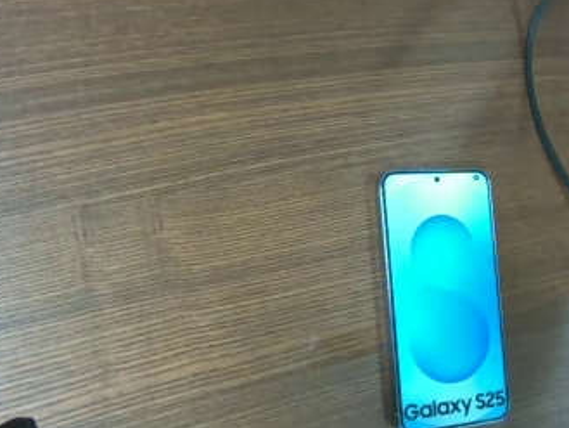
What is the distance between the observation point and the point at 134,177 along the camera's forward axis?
11.44 inches

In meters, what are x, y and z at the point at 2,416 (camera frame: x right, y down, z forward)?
(-0.130, 0.094, 0.261)

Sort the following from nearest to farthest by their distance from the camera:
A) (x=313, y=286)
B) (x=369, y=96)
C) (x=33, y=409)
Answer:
(x=33, y=409)
(x=313, y=286)
(x=369, y=96)

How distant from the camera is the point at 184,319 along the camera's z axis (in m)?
0.29

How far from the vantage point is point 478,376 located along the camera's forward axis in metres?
0.31

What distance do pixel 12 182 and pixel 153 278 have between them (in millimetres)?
80

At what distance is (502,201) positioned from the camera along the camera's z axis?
1.110 feet

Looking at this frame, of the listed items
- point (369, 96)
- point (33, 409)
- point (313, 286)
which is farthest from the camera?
point (369, 96)

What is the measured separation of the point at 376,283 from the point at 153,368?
0.417 ft

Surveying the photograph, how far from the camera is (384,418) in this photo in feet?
0.99

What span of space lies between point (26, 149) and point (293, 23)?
0.512 ft

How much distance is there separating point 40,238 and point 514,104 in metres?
0.28

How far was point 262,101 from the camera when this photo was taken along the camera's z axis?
1.024 feet

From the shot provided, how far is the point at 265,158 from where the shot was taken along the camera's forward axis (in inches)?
12.12

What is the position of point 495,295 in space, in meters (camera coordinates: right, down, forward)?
(0.124, 0.048, 0.320)

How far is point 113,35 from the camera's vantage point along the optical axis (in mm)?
299

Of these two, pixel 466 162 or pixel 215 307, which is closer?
pixel 215 307

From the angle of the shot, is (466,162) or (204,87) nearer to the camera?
(204,87)

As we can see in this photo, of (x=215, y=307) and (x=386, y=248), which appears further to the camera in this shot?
(x=386, y=248)

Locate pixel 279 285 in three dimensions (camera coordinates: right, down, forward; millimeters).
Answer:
(-2, 38, 299)

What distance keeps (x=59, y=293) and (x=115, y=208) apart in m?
0.05

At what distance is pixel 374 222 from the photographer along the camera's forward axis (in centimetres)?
31.7

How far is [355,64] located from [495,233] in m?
0.13
